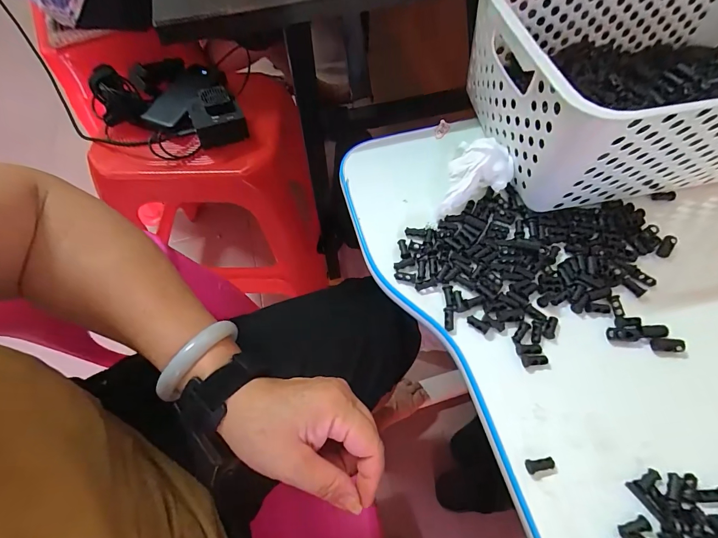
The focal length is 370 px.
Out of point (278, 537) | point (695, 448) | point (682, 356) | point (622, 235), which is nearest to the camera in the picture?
point (695, 448)

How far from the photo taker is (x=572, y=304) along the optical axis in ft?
0.91

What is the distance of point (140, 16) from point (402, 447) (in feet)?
3.32

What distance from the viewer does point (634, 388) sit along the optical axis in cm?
25.1

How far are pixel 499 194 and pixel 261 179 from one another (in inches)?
16.71

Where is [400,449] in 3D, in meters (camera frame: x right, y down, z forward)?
(0.093, 0.400, 0.827)

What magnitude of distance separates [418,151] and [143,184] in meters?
0.49

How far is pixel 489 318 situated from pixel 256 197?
485 mm

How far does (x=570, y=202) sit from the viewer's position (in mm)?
308

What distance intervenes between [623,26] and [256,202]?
1.781 ft

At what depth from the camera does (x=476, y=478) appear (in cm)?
76.3

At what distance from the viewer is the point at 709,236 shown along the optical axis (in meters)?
0.31

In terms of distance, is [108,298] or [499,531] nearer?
[108,298]

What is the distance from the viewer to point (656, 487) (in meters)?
0.22

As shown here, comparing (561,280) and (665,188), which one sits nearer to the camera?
(561,280)

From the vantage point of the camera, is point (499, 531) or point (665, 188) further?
point (499, 531)

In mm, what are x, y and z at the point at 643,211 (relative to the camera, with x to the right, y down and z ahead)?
(241, -49, 316)

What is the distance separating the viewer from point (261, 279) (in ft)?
2.72

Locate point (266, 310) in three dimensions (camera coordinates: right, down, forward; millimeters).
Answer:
(-108, 49, 436)

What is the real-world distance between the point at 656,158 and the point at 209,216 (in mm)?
1037

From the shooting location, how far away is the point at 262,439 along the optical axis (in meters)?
0.23

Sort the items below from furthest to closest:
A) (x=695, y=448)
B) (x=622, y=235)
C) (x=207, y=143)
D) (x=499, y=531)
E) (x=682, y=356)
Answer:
(x=499, y=531) > (x=207, y=143) > (x=622, y=235) > (x=682, y=356) > (x=695, y=448)

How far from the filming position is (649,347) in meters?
0.26
